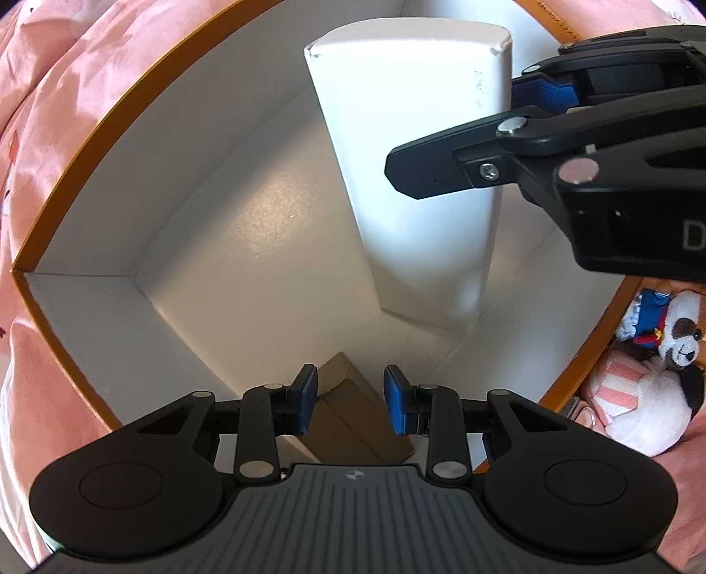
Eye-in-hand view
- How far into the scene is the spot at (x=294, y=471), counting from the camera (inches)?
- 2.4 inches.
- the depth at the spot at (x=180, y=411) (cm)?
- 8.1 centimetres.
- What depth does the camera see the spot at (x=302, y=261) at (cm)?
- 19.7 centimetres.
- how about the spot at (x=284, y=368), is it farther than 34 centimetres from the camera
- No.
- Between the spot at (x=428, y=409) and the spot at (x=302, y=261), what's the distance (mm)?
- 123 millimetres.
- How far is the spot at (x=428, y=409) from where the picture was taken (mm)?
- 104 millimetres.
